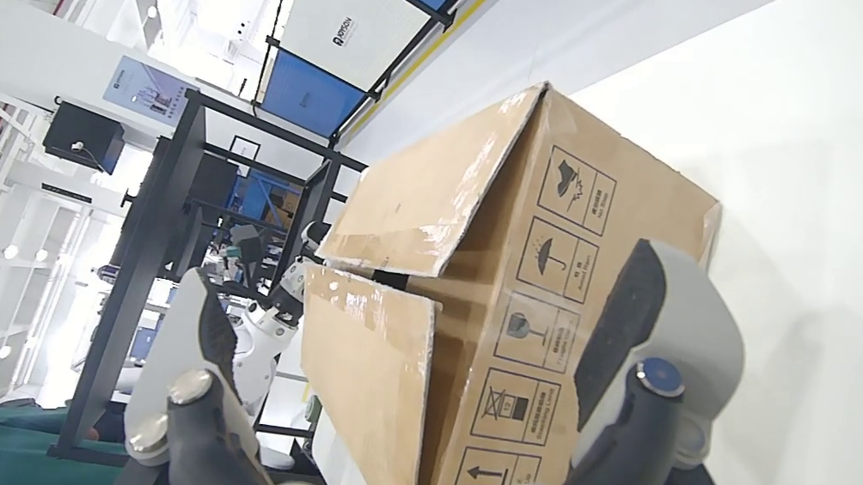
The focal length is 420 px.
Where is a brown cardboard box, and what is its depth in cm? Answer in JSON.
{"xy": [511, 218], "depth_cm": 20.7}
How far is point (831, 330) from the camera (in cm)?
21.3
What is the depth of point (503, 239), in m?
0.208
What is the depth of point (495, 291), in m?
0.202
